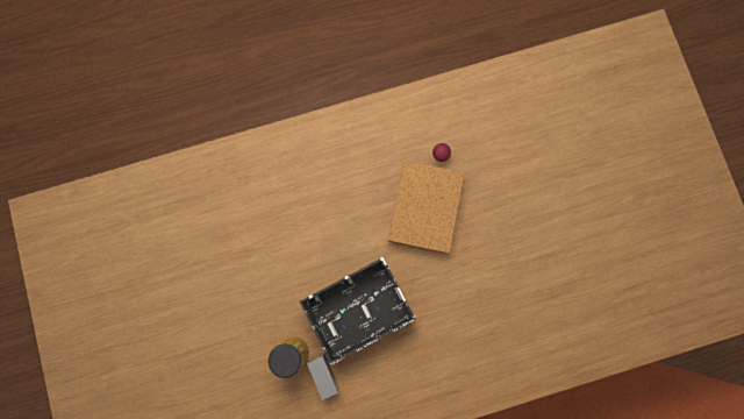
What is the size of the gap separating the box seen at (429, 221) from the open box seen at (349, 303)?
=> 3.9 cm.
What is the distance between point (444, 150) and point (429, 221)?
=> 16.3 cm.
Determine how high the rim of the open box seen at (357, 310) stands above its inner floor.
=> 7.6 cm.
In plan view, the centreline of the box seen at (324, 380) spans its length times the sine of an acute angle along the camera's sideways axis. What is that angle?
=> 22°.
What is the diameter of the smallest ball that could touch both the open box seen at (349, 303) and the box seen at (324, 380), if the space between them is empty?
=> 1.2 cm.
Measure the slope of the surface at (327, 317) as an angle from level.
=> 0°.
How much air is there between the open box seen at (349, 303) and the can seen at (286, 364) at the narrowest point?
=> 3.8 cm.
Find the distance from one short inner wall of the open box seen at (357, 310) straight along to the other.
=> 18.7 cm.
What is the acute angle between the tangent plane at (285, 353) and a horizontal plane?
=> 1°.
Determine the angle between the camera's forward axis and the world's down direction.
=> 8°.
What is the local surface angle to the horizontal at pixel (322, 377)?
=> 1°.
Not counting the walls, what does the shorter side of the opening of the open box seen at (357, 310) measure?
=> 13.5 cm.
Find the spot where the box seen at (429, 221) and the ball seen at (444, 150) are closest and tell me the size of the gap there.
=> 1.8 cm.
